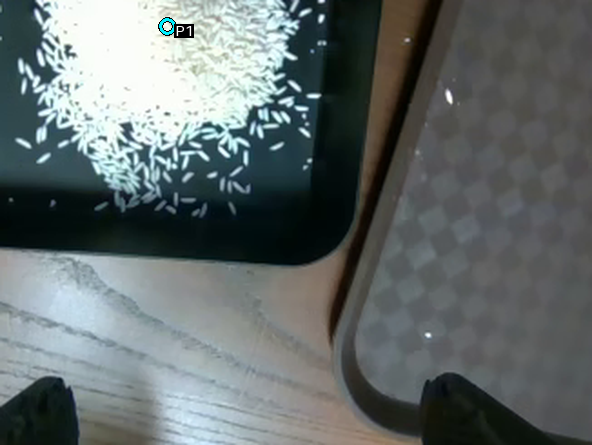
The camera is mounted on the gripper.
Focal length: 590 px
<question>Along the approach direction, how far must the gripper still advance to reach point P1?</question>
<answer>approx. 18.8 centimetres</answer>
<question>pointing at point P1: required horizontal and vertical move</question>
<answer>left 3.2 centimetres, up 2.8 centimetres</answer>
